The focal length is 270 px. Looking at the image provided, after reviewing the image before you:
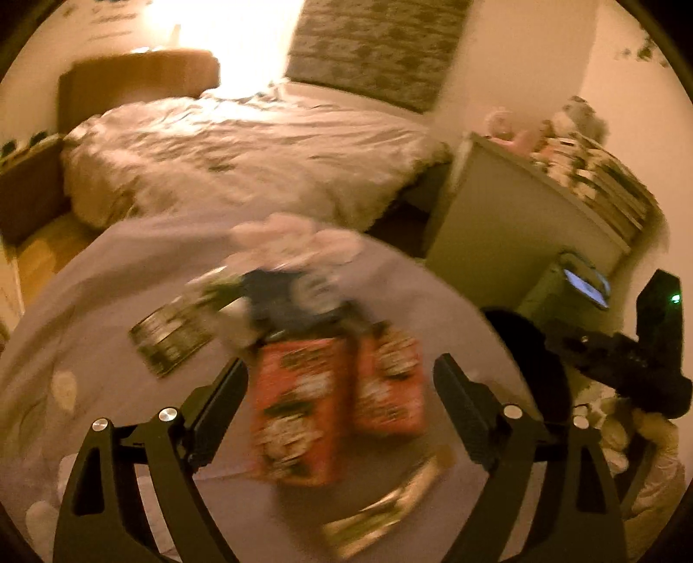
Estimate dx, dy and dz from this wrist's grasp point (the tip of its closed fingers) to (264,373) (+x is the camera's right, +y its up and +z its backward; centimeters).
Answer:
(-4.5, -1.6, -2.1)

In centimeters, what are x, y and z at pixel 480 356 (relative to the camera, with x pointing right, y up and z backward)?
(14.7, -7.0, -24.9)

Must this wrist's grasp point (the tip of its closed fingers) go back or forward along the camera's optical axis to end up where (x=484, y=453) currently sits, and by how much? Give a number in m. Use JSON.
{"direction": "back", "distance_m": 0.071}

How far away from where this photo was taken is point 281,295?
20.2cm

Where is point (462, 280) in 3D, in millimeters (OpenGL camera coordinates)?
(368, 27, -749)

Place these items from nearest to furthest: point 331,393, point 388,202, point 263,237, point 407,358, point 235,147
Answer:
point 331,393 < point 407,358 < point 263,237 < point 235,147 < point 388,202

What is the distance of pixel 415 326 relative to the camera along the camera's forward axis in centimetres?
26.0

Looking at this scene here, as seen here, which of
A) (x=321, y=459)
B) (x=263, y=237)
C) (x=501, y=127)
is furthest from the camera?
(x=501, y=127)

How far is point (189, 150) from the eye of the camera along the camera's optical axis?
0.775 meters

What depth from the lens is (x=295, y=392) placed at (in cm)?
14.1

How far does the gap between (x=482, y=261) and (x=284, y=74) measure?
208.4 centimetres

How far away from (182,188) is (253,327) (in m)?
0.474

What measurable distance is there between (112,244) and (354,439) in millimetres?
319

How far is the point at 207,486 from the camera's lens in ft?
0.391

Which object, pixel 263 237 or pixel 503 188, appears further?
pixel 503 188

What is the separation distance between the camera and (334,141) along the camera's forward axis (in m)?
1.172

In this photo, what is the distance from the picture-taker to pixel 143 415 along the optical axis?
13.5cm

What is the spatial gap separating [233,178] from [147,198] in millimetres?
213

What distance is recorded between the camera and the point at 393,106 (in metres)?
1.478

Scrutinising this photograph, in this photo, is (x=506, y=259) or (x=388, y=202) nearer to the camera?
(x=506, y=259)

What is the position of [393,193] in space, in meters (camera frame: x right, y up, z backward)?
(0.217, 0.395, -1.029)

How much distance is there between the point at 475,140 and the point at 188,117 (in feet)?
5.933

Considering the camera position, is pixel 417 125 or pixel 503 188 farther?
pixel 417 125

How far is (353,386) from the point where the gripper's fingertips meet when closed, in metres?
0.050

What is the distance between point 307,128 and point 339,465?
1589mm

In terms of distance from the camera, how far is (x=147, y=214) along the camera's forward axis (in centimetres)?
45.1

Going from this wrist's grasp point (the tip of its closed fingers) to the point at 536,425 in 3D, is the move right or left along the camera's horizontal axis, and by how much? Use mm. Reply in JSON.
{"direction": "right", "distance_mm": 59}
